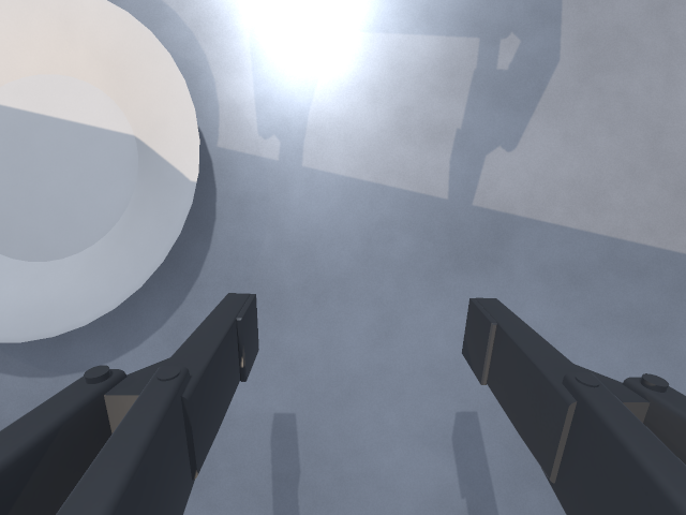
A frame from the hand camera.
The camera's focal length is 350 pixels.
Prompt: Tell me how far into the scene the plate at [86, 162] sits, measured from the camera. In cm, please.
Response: About 17.9 centimeters.

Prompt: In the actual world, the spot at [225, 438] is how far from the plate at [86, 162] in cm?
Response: About 15.8 centimeters.

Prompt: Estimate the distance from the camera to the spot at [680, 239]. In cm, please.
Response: About 17.8 centimeters.

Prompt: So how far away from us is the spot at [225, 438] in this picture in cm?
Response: About 17.3 centimeters.

